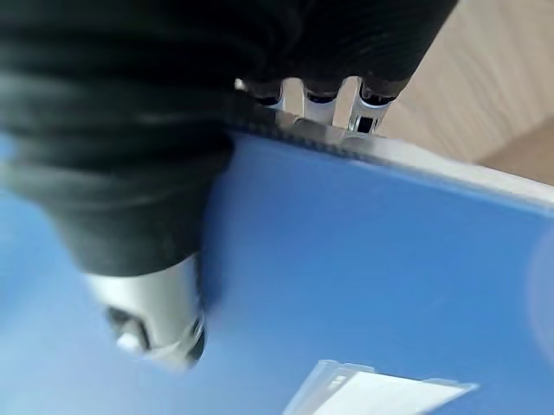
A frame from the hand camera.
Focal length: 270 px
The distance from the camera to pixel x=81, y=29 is 7.7 centimetres.
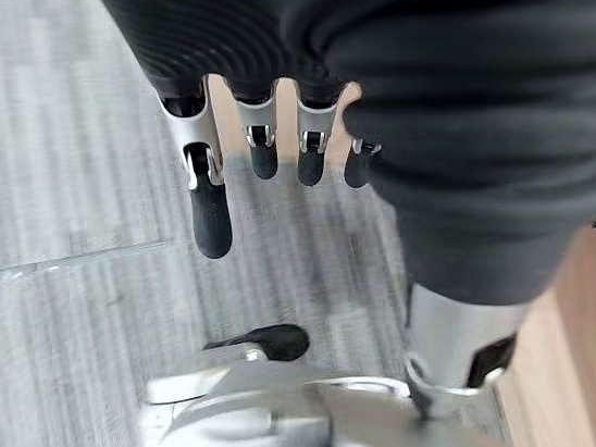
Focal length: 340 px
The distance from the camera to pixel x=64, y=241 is 53.1 centimetres.
